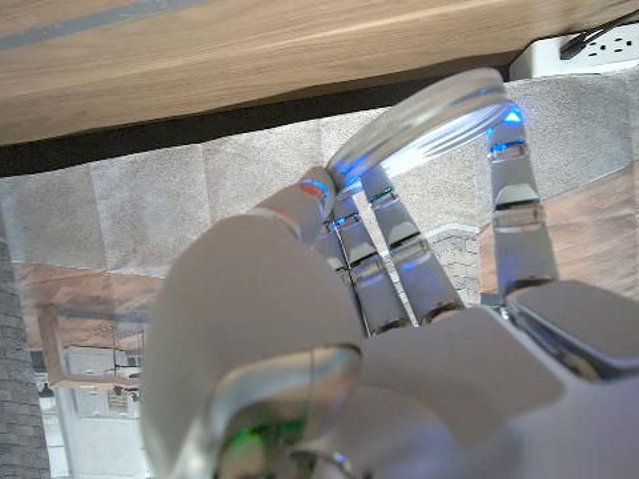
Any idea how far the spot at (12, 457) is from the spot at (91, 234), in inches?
~21.6in

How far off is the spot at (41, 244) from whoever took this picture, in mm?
~602mm

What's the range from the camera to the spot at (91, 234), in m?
~0.577m

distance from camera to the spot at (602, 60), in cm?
~41.9cm

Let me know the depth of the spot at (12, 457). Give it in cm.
~65.7cm

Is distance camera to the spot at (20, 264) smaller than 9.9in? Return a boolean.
False

